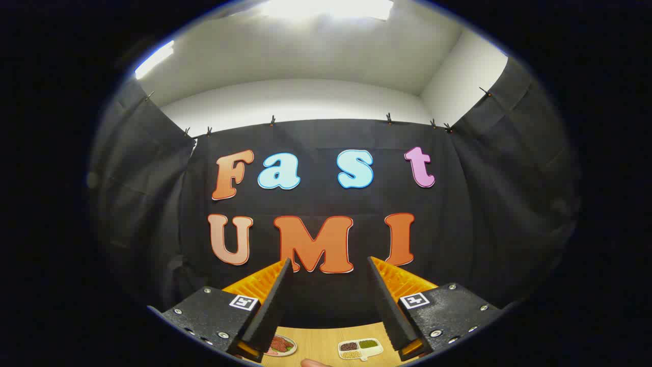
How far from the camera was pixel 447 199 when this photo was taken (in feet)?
2.358

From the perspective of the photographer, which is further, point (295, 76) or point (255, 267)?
point (295, 76)

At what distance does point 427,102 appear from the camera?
1.761 metres

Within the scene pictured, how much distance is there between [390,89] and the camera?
1.844 metres

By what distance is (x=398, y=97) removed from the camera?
1.797 metres

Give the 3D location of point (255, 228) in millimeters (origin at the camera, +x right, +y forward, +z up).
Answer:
(-329, 671, -195)

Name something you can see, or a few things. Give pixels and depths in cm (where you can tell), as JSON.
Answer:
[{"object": "black cloth wall", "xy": [326, 306], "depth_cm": 56.3}, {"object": "bright ceiling light", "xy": [326, 7]}, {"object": "light wooden counter", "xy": [321, 346]}]

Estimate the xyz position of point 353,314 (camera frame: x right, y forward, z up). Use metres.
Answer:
(0.106, 0.546, -0.647)

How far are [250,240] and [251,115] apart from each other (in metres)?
1.354

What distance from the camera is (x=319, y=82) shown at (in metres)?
1.680

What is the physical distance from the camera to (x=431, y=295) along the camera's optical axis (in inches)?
2.40

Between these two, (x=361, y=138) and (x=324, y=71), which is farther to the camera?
(x=324, y=71)

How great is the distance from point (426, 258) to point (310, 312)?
60.0 centimetres

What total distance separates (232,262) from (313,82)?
7.199 ft

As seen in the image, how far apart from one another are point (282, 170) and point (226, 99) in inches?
62.53

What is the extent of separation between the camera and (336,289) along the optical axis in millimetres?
591

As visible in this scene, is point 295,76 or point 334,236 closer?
point 334,236

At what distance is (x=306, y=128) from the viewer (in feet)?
2.746
